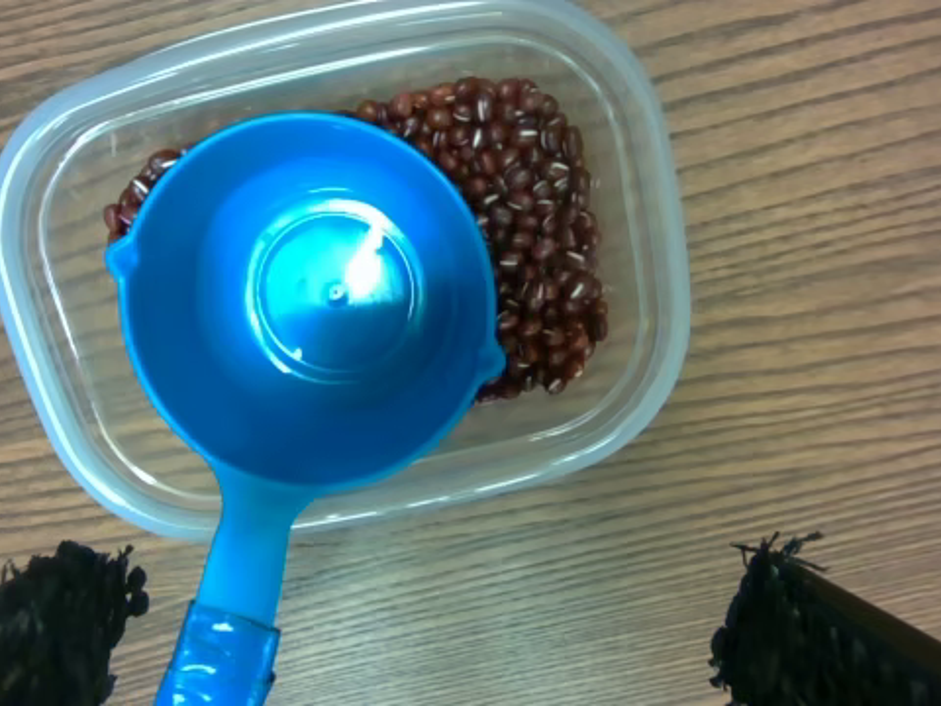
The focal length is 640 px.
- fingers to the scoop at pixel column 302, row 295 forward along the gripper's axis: 100 mm
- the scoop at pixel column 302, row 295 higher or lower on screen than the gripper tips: higher
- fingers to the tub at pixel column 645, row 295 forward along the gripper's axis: 72 mm
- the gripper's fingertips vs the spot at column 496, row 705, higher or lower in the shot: higher
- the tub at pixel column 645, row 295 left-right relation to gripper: right
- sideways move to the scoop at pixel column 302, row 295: left 38 mm
